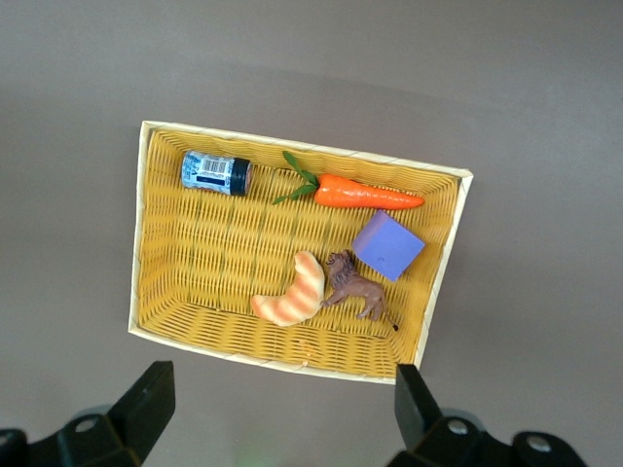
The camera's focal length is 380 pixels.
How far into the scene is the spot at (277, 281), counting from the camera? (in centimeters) That's 53.9 cm.
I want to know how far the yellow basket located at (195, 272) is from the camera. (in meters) Somewhere near 0.540 m.
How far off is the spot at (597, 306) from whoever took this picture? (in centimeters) I'd say 53.5 cm.
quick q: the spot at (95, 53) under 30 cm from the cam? No.
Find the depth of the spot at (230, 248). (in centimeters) About 53.0 cm.
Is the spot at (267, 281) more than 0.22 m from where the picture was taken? Yes.
